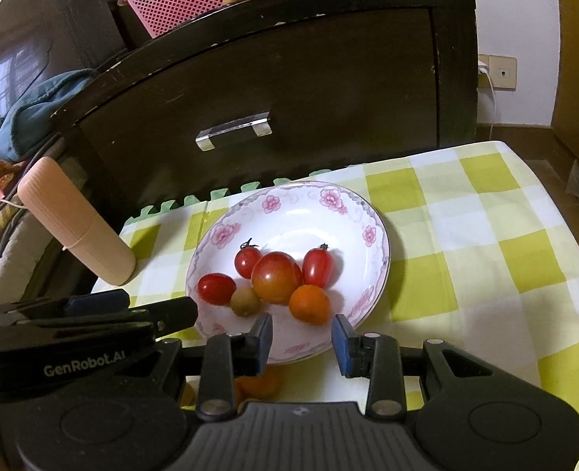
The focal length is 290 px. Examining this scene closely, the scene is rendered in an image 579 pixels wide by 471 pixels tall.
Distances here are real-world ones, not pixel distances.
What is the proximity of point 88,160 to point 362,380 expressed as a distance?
1.504ft

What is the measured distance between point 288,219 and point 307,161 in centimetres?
8.6

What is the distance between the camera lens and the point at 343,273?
0.241 meters

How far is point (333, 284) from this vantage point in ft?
0.783

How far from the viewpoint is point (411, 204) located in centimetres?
26.8

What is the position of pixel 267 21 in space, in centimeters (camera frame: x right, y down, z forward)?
(-2.2, -19.9, 21.7)

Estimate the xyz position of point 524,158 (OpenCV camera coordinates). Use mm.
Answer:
(683, -241, 629)

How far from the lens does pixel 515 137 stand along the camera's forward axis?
594mm

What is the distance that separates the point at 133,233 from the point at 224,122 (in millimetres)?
216

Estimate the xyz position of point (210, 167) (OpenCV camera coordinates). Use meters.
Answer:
(-0.102, -0.088, 0.360)

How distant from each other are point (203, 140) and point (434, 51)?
0.859ft

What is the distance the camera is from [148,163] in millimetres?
360

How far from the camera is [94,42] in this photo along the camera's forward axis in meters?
0.420

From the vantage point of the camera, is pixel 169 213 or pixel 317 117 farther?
pixel 169 213

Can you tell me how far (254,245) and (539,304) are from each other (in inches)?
10.31

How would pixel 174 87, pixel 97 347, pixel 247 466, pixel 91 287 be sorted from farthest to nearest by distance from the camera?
pixel 91 287, pixel 174 87, pixel 97 347, pixel 247 466

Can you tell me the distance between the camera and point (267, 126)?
290 millimetres

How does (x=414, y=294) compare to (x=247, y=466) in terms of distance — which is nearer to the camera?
(x=247, y=466)

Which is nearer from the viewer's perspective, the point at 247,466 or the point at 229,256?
the point at 247,466

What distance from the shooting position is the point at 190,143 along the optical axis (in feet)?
1.093

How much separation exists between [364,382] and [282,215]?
180 millimetres

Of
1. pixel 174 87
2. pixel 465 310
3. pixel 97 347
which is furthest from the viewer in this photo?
pixel 174 87

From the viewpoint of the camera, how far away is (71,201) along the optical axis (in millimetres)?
245
